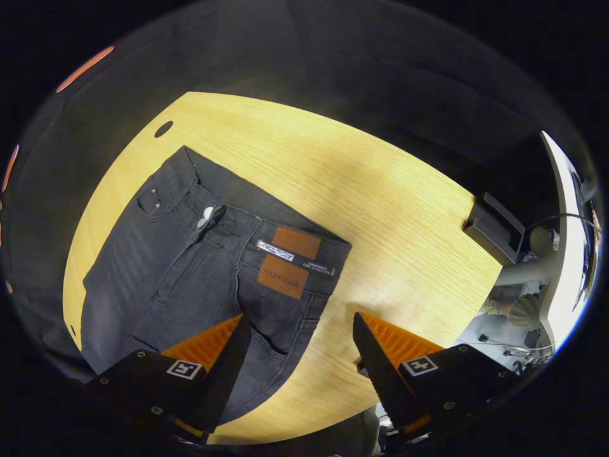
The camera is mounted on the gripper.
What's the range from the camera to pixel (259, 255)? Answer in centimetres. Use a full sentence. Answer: Relative to the camera, pixel (259, 255) sits at a depth of 17.7 cm.
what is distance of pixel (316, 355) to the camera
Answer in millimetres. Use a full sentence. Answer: The estimated depth of pixel (316, 355) from the camera is 155 mm.
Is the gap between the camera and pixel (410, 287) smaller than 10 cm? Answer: No
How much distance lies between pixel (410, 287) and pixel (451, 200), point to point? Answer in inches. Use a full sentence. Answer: Pixel (410, 287) and pixel (451, 200) sit about 4.7 in from each other.
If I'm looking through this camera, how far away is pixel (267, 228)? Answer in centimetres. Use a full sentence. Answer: The depth of pixel (267, 228) is 18.8 cm.
